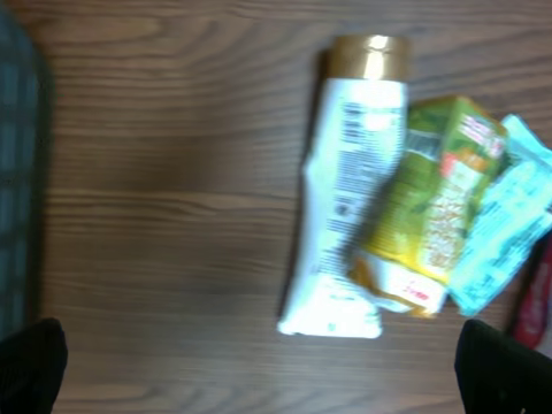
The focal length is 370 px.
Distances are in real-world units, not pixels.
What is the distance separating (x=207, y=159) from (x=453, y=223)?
171mm

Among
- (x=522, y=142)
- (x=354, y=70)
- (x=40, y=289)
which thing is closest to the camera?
(x=354, y=70)

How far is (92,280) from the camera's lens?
11.23 inches

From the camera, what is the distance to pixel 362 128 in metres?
0.23

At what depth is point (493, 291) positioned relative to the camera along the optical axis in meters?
0.27

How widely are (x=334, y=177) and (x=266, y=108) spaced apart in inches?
2.81

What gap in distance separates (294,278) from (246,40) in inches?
6.84

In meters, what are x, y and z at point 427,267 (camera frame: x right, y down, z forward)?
(0.088, 0.035, 0.223)

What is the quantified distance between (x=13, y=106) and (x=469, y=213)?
0.913 ft

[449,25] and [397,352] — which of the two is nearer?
[449,25]

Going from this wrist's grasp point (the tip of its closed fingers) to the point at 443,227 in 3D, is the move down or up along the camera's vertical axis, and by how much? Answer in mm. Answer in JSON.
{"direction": "up", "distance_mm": 22}

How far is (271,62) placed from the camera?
0.872 feet

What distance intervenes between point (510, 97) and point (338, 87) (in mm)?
136

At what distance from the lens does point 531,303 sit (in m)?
0.29

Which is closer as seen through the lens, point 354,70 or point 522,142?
point 354,70

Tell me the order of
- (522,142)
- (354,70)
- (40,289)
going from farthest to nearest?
(40,289)
(522,142)
(354,70)

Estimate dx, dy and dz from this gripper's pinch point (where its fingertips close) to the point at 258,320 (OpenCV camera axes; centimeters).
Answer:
(-0.8, 5.6, 20.0)

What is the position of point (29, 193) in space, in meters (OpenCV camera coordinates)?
(-0.161, -0.009, 0.233)

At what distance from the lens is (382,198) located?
23.5cm

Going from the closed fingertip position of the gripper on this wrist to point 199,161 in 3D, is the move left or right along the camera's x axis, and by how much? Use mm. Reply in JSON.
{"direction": "left", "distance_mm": 50}

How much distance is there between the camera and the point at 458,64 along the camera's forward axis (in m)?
0.27

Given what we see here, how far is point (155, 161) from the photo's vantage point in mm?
273

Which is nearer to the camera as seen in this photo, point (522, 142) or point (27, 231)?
point (27, 231)

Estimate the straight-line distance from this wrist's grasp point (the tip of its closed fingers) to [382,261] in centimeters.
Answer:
14.0

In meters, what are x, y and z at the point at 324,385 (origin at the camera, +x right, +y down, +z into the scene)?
(0.040, 0.146, 0.306)

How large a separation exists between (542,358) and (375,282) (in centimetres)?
14.7

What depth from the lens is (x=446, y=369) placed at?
1.008 ft
